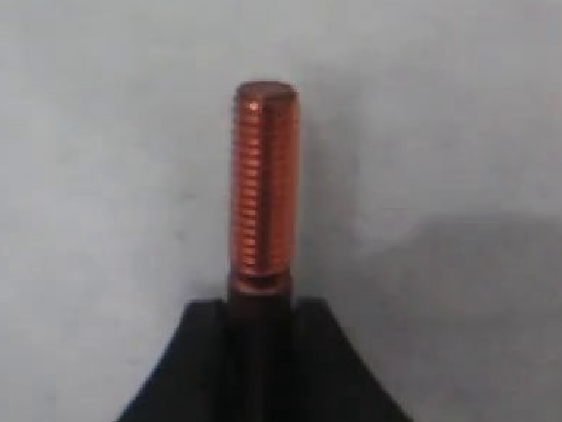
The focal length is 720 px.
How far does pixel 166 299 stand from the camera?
13.7 cm

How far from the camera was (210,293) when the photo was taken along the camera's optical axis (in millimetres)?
134

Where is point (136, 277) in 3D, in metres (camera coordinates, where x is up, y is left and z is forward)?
(-0.012, 0.027, 0.136)

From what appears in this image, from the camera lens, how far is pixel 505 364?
0.128m

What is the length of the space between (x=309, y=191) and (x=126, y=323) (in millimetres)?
48

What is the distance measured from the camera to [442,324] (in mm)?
127

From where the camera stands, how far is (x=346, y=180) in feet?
0.387

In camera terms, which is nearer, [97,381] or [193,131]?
[193,131]

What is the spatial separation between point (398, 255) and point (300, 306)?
22mm

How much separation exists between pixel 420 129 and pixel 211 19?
0.120ft

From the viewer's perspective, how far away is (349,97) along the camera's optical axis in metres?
0.111

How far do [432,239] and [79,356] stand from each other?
7.5cm

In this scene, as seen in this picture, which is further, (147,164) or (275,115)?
(147,164)

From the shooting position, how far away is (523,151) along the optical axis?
11.0 centimetres

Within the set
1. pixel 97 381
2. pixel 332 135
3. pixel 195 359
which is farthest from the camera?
pixel 97 381

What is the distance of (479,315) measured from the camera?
0.125 metres

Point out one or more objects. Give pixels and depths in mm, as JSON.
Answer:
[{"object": "copper-coloured threaded bolt", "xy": [265, 179], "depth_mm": 100}]

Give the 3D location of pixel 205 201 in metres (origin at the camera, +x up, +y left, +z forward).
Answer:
(0.002, 0.013, 0.125)
